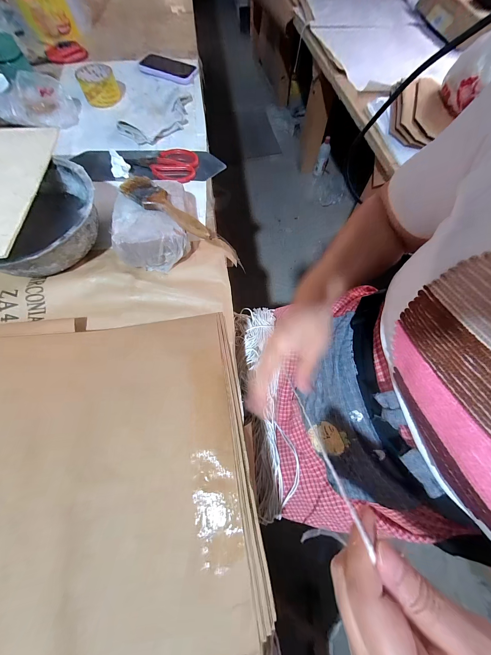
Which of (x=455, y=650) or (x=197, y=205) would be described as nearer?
(x=455, y=650)

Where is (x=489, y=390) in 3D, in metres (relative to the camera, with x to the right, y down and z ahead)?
(0.153, 0.039, 0.143)

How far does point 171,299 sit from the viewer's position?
0.374 m

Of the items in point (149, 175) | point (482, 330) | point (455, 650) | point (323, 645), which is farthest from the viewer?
point (323, 645)

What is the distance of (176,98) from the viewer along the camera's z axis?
1.824ft

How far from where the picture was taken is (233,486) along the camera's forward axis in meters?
0.271

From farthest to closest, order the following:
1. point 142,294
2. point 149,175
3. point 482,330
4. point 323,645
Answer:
point 323,645 → point 149,175 → point 142,294 → point 482,330

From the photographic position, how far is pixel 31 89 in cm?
52.2

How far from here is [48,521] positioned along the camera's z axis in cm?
24.6

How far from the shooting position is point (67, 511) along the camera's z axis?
0.826ft

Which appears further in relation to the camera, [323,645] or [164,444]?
[323,645]

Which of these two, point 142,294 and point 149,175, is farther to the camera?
point 149,175

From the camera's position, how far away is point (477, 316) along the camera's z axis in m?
0.146

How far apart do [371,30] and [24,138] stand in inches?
59.95

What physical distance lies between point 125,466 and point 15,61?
3.056 feet

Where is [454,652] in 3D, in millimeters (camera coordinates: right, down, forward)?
(92, 143, 101)

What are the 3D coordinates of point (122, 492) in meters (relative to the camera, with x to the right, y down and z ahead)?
(-0.142, 0.190, 0.265)

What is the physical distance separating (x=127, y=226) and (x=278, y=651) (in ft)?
1.907

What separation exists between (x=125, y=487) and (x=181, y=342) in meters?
0.182

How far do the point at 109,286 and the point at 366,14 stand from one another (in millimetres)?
1746

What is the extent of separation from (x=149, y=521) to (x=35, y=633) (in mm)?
117

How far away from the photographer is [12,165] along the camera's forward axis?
0.378 m

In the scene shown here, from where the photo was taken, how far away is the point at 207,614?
0.227m
